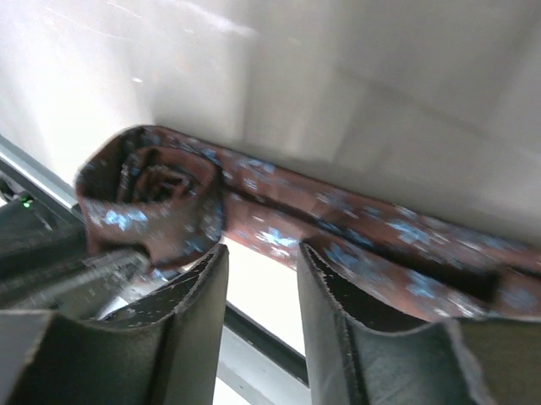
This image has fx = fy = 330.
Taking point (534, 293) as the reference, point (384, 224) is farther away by 2.3cm.
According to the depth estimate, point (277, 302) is 20.1cm from the camera.
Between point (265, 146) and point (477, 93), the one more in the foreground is point (477, 93).
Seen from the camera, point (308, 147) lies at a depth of 12.3cm.
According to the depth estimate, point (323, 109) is 11.1cm from the camera.
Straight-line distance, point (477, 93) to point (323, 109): 4.4cm.
